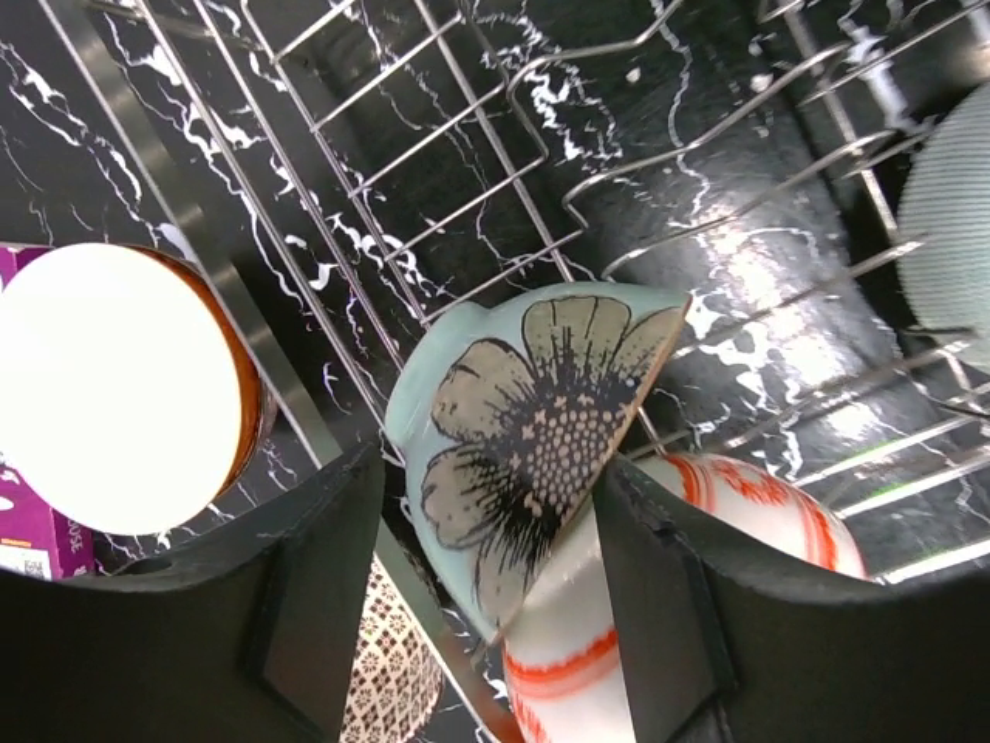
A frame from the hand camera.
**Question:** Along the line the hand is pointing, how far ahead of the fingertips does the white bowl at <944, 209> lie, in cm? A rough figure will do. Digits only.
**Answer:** 9

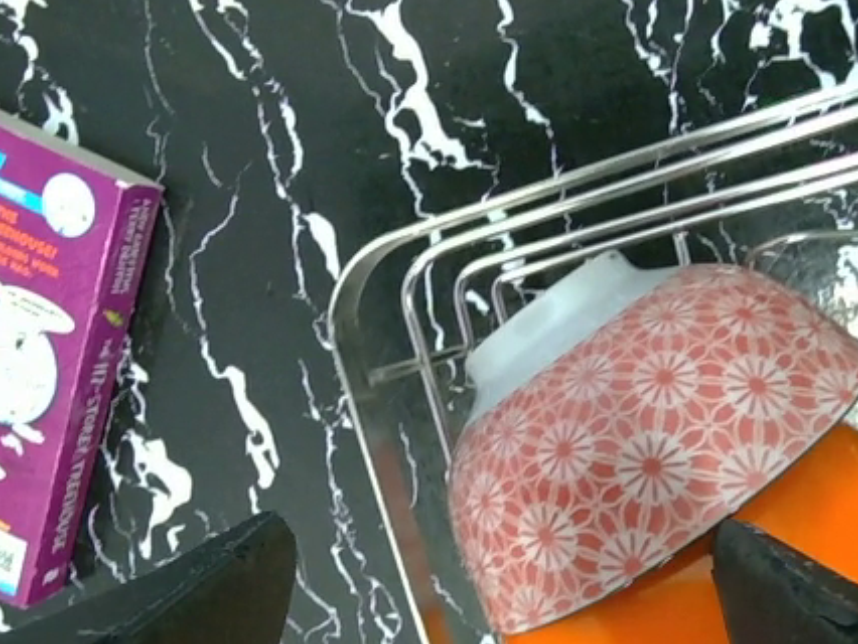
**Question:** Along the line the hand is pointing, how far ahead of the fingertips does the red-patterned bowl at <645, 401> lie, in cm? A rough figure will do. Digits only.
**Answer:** 2

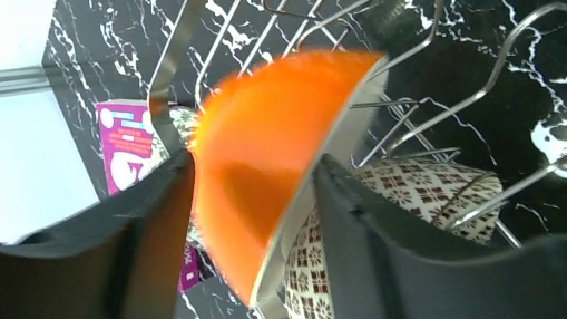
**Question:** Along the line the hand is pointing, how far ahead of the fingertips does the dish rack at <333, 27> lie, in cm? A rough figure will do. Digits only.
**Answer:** 15

